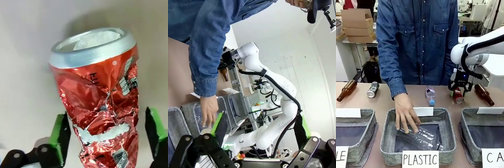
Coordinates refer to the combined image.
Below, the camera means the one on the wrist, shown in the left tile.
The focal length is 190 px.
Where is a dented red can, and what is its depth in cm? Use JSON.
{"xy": [98, 103], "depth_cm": 10.9}
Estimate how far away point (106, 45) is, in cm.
9.8
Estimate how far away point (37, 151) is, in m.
0.100
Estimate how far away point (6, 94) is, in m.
0.169
